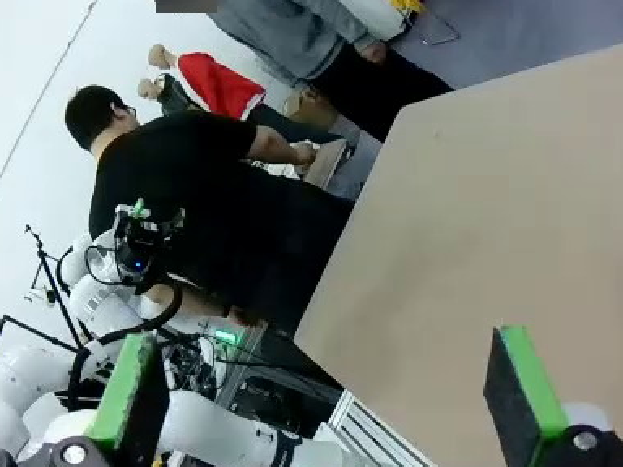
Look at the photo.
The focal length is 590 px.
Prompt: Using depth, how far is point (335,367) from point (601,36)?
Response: Around 192 cm.

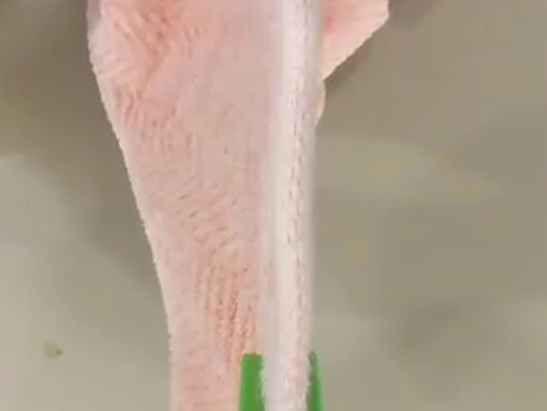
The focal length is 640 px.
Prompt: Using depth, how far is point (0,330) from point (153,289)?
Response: Around 18 cm.

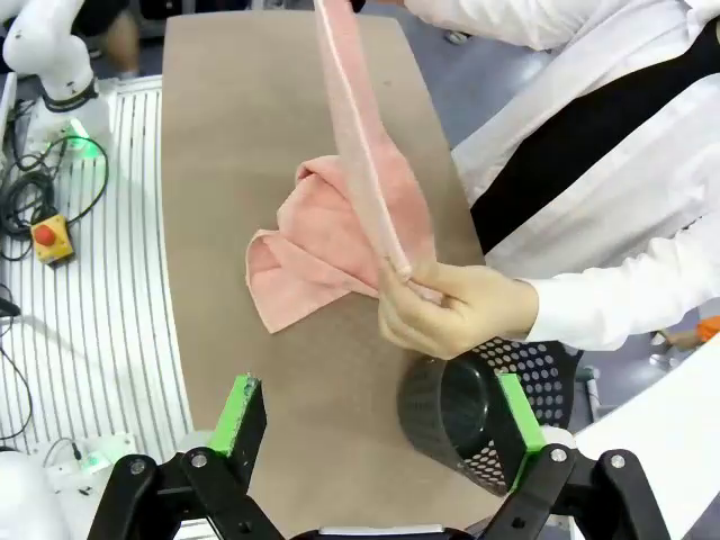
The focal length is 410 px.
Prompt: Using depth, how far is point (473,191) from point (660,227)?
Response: Around 40 cm.

